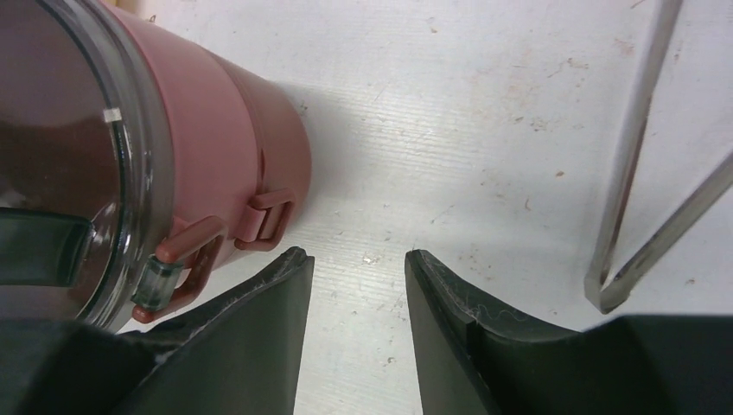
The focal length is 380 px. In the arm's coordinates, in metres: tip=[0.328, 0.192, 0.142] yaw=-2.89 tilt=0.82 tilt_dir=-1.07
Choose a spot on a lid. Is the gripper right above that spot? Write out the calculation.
Lid: at (85, 163)
Going straight down, the gripper lands at: (404, 216)
Error right in the picture ≈ -0.075 m
Error up in the picture ≈ 0.035 m
Picture right, in the arm's axes = (cos(yaw), sin(yaw)) = (cos(-2.89), sin(-2.89)) = (-0.969, -0.249)
Picture up, in the arm's axes = (-sin(yaw), cos(yaw)) = (0.249, -0.969)
Move = error right · picture right + error up · picture up = -0.075 · (-0.969, -0.249) + 0.035 · (0.249, -0.969) = (0.081, -0.015) m
Goal = tip + move = (0.328, 0.192) + (0.081, -0.015) = (0.409, 0.177) m
Length of the move = √(0.081² + (-0.015)²) = 0.082 m
Lined up (within 0.02 m)? 0.082 ≥ 0.02, so no
